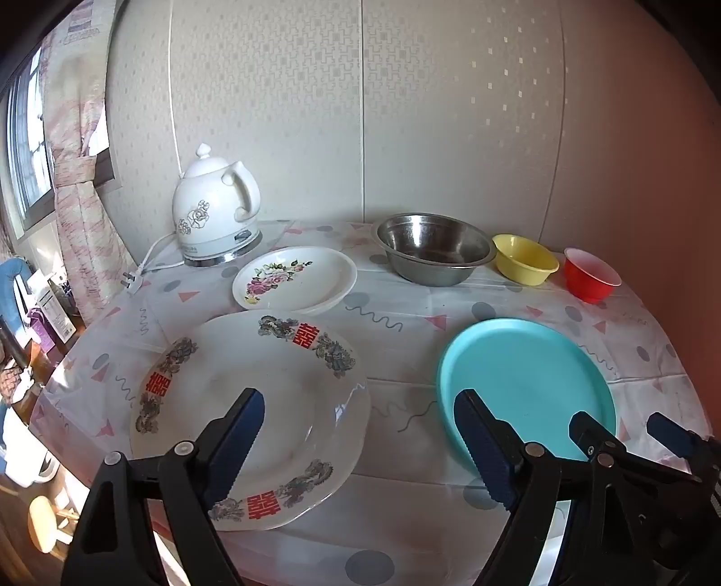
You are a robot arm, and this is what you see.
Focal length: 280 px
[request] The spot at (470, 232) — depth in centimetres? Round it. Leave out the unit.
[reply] 39
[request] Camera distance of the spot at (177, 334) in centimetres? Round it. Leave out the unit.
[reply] 28
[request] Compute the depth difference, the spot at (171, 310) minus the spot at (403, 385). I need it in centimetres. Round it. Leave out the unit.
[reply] 8
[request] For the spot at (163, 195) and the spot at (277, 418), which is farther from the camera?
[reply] spot at (163, 195)
